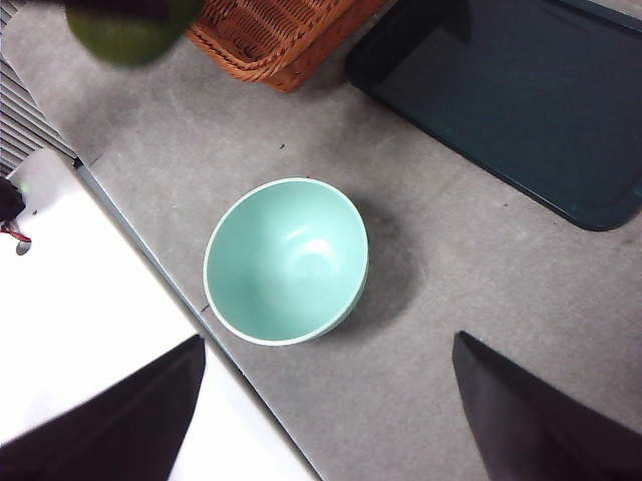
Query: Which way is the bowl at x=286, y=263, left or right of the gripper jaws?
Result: left
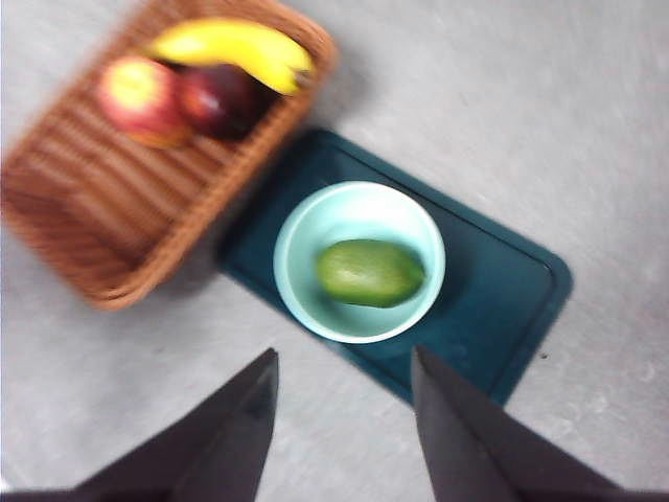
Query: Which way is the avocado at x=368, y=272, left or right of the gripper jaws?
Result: right
